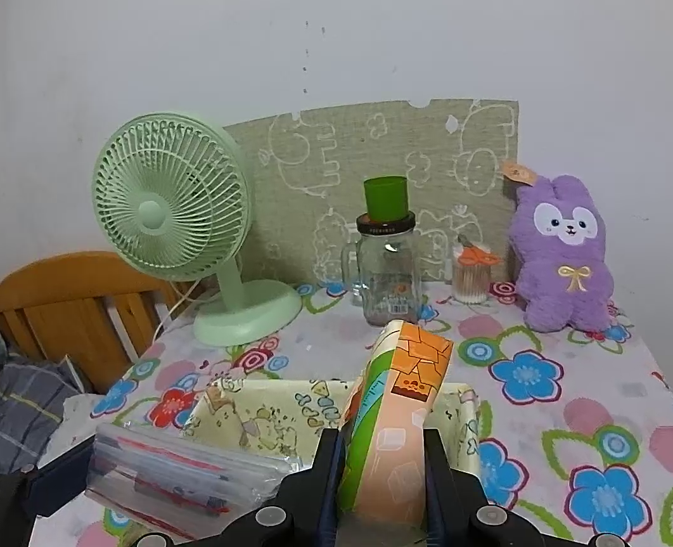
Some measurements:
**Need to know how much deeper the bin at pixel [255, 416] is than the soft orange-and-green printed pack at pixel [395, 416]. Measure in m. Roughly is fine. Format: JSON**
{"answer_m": 0.19}

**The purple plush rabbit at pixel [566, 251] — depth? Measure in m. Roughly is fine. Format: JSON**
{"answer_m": 0.42}

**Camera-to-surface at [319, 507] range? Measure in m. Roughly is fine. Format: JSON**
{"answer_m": 0.07}

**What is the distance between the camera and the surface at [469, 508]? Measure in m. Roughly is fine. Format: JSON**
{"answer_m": 0.07}

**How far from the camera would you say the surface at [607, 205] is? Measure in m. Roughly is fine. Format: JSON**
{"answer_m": 0.49}

